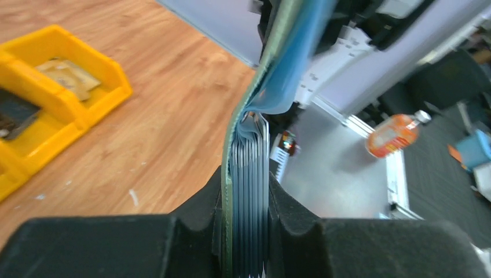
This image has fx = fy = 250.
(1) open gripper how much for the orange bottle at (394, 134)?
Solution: 10.3 cm
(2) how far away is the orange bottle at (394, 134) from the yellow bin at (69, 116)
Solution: 85.7 cm
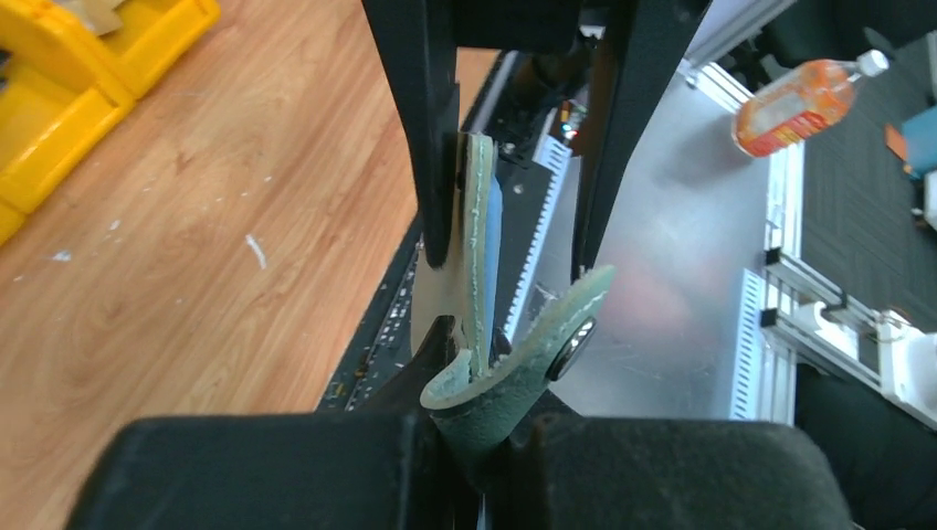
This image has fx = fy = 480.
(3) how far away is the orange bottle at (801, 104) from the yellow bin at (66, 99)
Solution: 87.9 cm
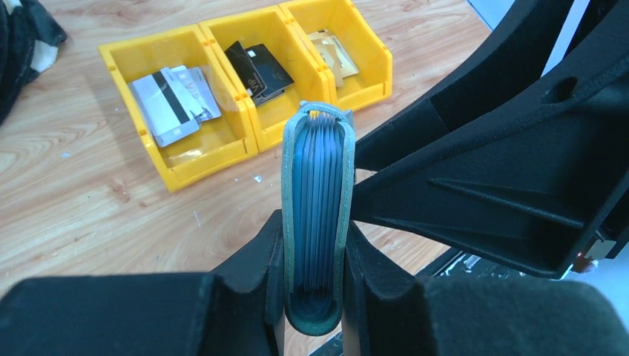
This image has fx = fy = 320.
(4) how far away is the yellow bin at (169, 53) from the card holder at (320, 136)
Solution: 40.6 cm
